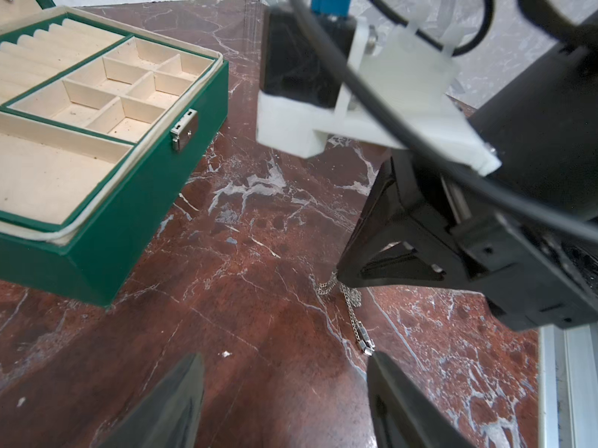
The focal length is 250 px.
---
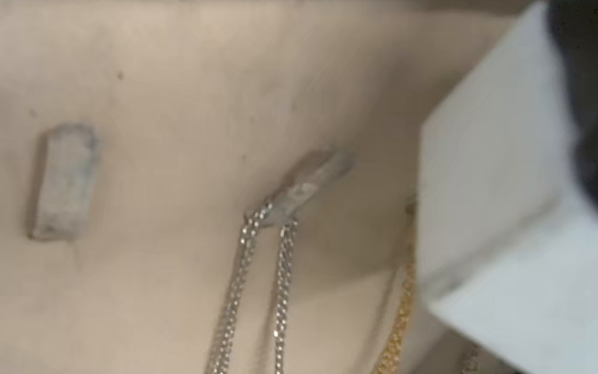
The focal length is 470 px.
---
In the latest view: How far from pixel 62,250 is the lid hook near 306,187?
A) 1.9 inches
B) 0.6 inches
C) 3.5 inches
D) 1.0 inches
A
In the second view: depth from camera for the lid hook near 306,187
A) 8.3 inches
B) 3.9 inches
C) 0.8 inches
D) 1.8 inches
B
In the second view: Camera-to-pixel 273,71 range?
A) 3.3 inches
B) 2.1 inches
A
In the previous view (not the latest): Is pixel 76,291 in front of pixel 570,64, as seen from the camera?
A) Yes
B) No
B
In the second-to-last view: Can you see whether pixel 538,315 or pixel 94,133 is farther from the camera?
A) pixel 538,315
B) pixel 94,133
B
